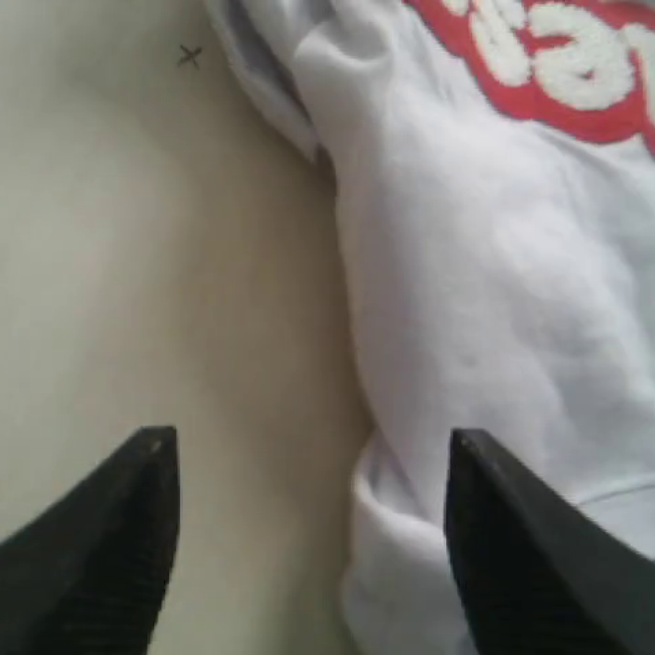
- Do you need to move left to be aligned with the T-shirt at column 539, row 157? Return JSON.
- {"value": false}
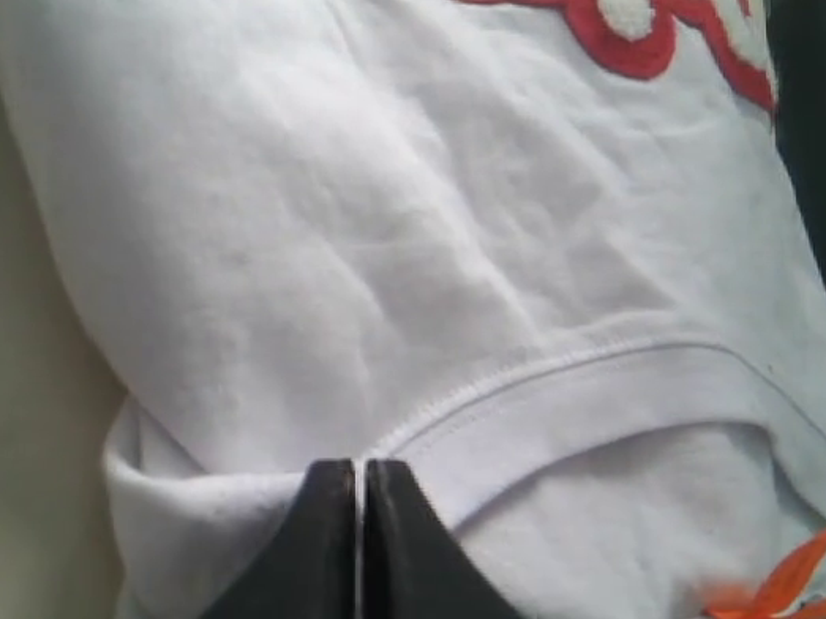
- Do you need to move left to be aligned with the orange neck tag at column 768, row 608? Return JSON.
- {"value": false}
